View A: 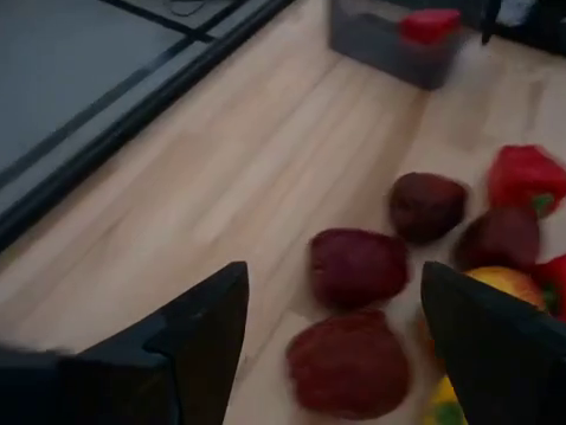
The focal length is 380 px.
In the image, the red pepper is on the right.
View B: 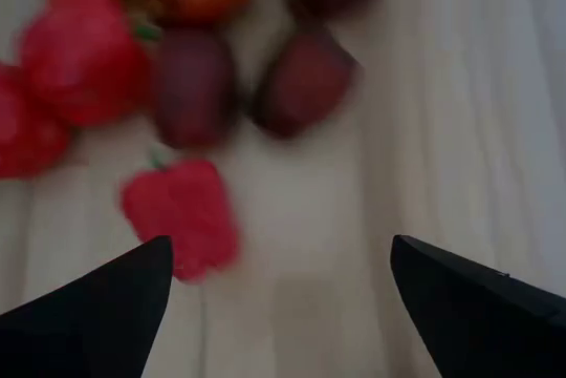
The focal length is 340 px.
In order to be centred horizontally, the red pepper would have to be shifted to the right.
